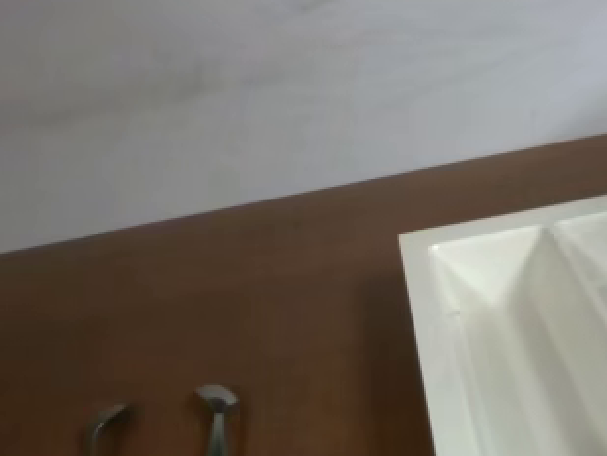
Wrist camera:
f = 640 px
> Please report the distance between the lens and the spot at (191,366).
42.7 cm.
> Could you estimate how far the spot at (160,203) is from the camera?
65.3 cm.
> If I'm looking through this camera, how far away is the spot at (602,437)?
28.8 cm.
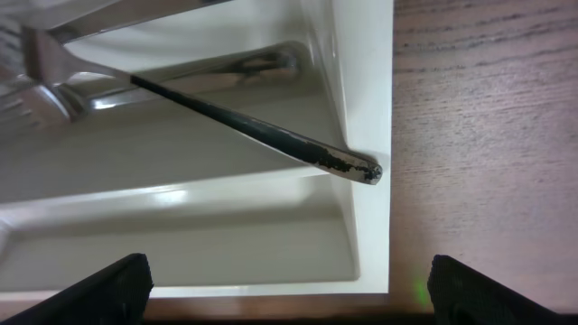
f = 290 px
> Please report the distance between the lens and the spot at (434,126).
16.8 cm.
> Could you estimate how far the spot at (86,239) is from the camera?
26.2 cm.
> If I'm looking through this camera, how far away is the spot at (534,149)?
17.5 cm.
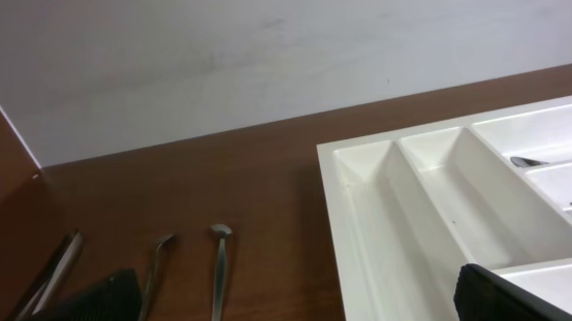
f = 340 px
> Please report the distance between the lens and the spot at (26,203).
56.7 cm.
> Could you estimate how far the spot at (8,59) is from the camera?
58.9 cm.
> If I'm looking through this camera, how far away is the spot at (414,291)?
27.3 cm.
